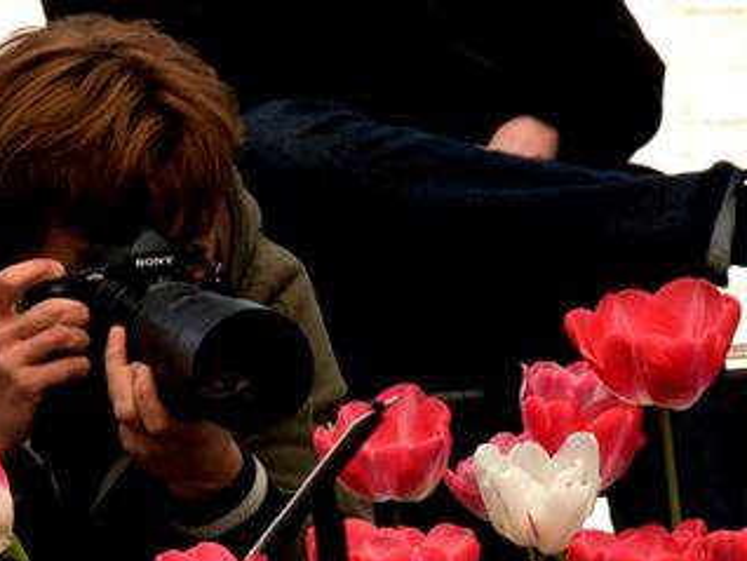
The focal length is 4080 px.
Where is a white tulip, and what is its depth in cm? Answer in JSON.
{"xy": [539, 491], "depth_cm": 207.3}
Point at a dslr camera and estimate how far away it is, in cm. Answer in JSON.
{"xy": [191, 334], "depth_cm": 239.3}
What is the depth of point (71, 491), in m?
3.261
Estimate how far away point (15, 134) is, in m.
3.214
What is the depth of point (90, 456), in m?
3.242
